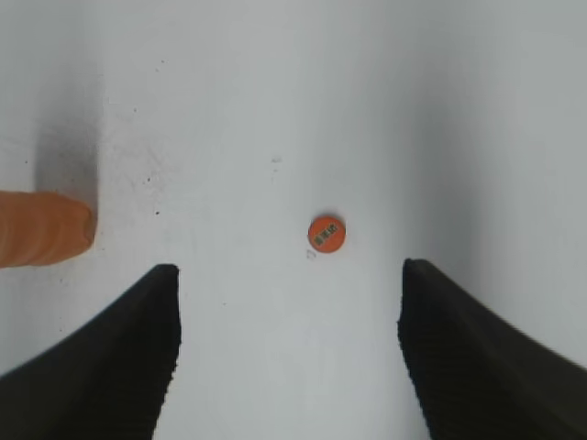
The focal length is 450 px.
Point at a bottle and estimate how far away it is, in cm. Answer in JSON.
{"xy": [48, 228], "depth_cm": 32.7}
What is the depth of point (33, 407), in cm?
6.2
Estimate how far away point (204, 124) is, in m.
0.38
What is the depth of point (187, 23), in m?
0.38
